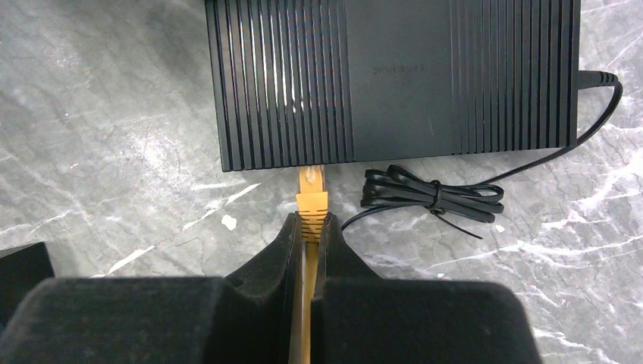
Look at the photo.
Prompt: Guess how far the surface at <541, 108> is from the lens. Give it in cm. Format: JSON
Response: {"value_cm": 12.4}

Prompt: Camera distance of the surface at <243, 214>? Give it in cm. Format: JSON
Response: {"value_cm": 15.3}

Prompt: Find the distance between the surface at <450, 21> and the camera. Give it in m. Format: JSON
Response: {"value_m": 0.120}

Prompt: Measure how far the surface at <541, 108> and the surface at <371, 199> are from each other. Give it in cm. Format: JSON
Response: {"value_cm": 7.5}

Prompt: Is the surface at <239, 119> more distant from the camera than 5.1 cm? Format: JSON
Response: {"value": true}

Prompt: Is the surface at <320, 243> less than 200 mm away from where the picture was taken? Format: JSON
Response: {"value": true}

